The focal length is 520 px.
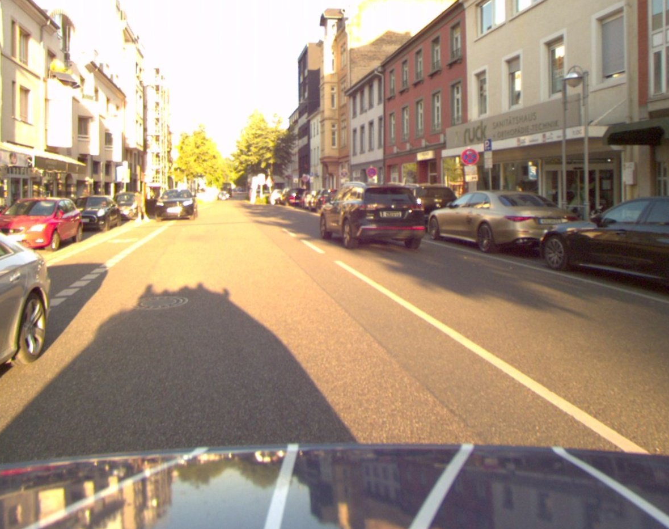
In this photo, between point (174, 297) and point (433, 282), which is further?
point (433, 282)

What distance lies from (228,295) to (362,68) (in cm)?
3818

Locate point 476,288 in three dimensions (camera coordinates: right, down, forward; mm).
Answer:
(2244, 340, 8675)

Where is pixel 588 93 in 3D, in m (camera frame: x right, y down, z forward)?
(6.15, -4.20, 12.63)

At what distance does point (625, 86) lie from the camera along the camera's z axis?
13.9 m

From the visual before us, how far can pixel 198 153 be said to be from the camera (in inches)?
2417

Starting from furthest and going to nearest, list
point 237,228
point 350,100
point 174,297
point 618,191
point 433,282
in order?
point 350,100, point 237,228, point 618,191, point 433,282, point 174,297

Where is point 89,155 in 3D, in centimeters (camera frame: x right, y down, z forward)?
(-1697, -745, 3359)

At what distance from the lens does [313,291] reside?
8.20 meters

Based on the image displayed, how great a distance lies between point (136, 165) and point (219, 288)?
49.8 m

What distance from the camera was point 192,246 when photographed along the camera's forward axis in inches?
562

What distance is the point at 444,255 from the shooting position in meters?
12.8

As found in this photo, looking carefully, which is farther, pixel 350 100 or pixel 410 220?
pixel 350 100

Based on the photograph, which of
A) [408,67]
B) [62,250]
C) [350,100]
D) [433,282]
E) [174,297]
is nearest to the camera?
[174,297]

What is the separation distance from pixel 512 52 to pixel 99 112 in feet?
86.4

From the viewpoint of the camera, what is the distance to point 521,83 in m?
18.4

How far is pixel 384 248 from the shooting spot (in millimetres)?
14186

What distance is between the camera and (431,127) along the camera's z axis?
26.6m

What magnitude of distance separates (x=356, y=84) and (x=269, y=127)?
29.0 metres

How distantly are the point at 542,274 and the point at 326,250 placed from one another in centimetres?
510

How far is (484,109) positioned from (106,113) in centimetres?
2998

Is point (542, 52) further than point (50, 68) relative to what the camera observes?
No

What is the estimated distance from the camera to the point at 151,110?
58902mm
